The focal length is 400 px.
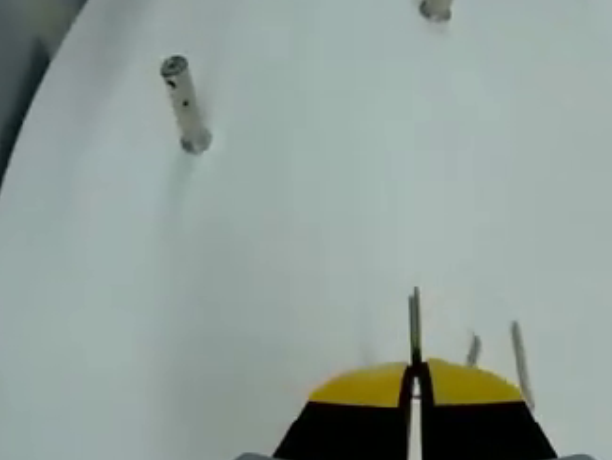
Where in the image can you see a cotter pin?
[417,328]

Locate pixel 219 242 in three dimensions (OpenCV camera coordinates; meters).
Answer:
(-0.045, 0.007, 0.204)

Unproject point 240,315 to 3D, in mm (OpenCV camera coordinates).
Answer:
(-33, 42, 192)

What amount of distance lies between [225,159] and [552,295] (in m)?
0.204

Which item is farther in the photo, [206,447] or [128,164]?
[128,164]

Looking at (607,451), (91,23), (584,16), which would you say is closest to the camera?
(607,451)

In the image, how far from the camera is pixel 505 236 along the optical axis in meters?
0.210

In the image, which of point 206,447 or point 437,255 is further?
point 437,255

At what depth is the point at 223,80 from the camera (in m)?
0.237

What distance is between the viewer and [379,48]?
252 millimetres

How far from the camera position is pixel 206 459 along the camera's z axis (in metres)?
0.168

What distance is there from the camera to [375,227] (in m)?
0.210

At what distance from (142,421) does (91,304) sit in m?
0.064

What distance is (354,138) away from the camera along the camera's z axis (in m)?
0.227

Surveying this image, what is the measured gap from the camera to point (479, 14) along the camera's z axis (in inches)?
10.79

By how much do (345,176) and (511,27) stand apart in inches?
8.27

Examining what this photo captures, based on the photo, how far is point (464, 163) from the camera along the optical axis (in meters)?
0.225

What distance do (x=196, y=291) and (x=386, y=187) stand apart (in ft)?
0.383
